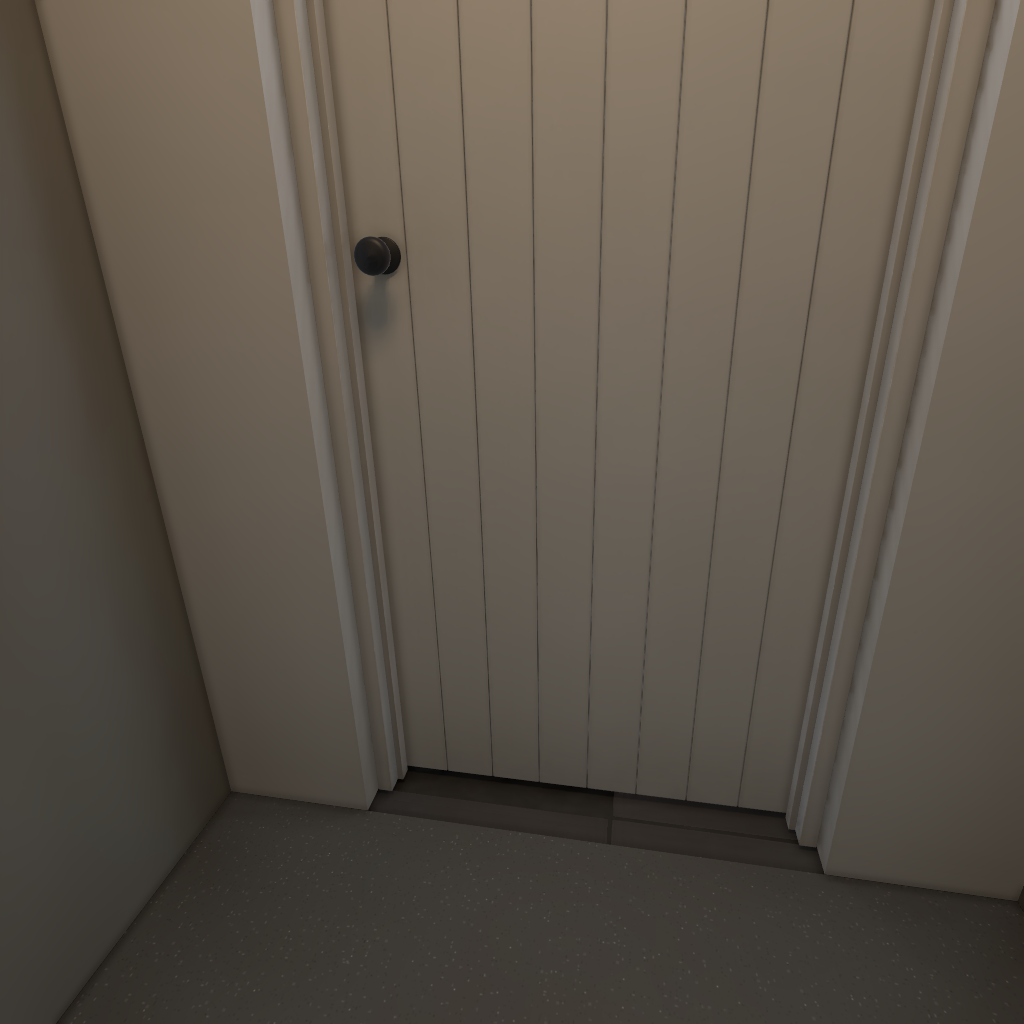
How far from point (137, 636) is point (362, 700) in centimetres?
40.2

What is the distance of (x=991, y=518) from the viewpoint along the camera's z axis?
2.786ft

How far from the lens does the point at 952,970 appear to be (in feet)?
3.195

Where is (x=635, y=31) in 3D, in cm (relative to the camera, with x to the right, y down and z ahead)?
(15.7, -61.1, 81.9)

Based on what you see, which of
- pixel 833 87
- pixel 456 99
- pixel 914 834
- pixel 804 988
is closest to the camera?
pixel 833 87

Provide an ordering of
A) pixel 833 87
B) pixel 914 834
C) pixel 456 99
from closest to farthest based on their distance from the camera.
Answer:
1. pixel 833 87
2. pixel 456 99
3. pixel 914 834

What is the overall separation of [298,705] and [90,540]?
0.466 m

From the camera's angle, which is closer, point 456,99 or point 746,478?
point 456,99

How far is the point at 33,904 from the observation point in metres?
0.889

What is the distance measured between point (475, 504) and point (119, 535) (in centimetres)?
56.3

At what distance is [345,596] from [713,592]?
63.5 centimetres

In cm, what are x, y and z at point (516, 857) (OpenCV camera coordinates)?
(0.8, 62.9, 117.3)

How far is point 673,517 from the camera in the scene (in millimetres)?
1054

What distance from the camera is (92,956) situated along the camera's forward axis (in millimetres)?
995

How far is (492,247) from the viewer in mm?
949

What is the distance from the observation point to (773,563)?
1.053m

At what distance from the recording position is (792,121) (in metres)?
0.824

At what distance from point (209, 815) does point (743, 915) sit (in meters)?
0.999

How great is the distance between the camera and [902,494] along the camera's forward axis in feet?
2.887

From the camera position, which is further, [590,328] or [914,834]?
[914,834]

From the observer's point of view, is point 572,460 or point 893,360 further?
point 572,460

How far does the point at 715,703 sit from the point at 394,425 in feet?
2.491

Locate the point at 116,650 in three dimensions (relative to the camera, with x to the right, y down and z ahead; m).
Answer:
(-0.622, 0.218, 1.013)
